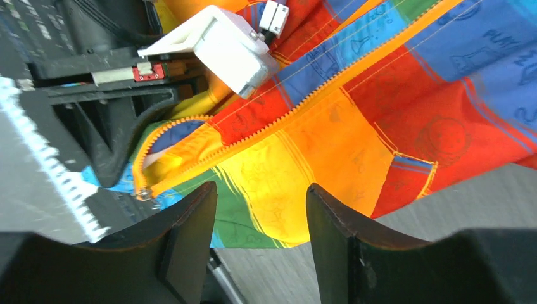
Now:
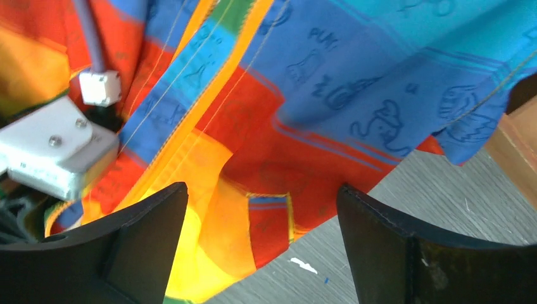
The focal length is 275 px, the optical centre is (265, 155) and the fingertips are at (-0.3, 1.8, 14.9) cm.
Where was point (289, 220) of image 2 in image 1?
[425, 184]
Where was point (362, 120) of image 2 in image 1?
[529, 108]
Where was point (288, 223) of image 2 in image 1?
[422, 187]
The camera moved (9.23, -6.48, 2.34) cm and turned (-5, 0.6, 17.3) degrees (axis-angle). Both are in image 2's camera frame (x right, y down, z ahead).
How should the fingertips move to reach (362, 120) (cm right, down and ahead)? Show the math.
In image 1: (529, 108)
Lens distortion: small
Without the rotation = (529, 108) rotated by (5, -0.6, -17.3) degrees = (502, 5)
Shift in x = 502 - 362 = 140 px
Pixels from centre = 502 - 265 = 237 px
Depth = (focal length · move right - pixels from centre · move ahead) / shift = (275 · 9.23 - 237 · 2.34) / 140 = (2538.25 - 554.58) / 140 = 1983.67 / 140 = 14.2 cm
Right of the camera = (x - centre x) · depth / focal length = (362 - 265) · 14.2 / 275 = 5.0 cm
Down from the camera = (y - centre y) · depth / focal length = (120 - 155) · 14.2 / 275 = -1.8 cm
From the fingertips = (right, down, depth) - fingertips = (5.0, -1.8, 14.2) - (-0.3, 1.8, 14.9) = (5.3, -3.6, -0.7) cm
Between the fingers? no
